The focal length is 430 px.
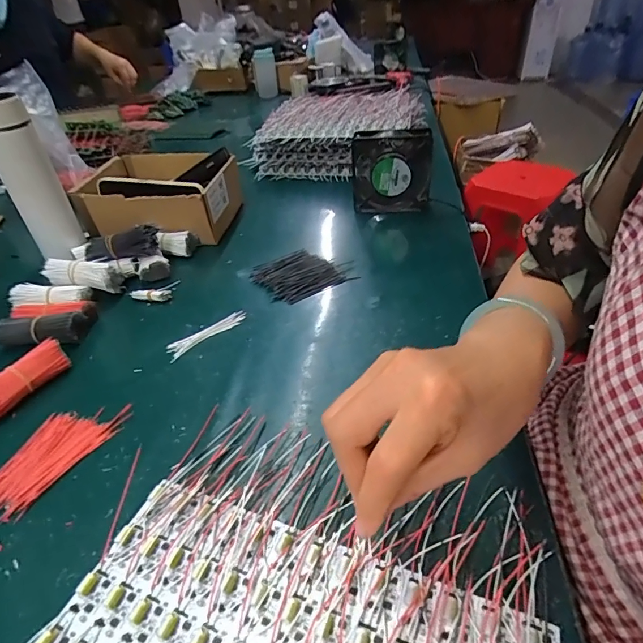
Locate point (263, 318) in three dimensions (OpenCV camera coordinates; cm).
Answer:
(-6.9, -0.3, 51.2)

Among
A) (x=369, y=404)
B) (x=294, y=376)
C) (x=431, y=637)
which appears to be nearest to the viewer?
(x=369, y=404)

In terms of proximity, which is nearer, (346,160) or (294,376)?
(294,376)

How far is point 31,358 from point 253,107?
1332 mm

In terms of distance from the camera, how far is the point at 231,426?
0.39 metres

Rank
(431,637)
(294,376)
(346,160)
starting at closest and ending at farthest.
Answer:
(431,637)
(294,376)
(346,160)

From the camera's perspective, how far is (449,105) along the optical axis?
5.774ft

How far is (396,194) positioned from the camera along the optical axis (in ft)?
2.25

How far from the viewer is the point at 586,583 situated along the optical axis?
0.31 meters

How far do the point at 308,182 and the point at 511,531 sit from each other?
2.268 feet

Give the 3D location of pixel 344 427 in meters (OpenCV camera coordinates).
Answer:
(0.012, 0.054, 0.219)

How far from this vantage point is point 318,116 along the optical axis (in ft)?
2.89

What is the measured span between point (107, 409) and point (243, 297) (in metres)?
0.21

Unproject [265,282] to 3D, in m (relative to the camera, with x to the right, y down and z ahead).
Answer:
(-0.074, -0.052, 0.565)

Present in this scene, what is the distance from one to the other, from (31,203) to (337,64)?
4.632 feet

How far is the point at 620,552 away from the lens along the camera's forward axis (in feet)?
0.81

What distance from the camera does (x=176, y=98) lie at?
144.6 cm

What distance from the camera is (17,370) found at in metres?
0.42

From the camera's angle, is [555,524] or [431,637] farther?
[555,524]

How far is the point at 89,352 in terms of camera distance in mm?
481

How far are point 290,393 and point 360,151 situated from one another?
1.767ft

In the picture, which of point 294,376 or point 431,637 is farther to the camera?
point 294,376

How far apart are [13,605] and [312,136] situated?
2.508 feet
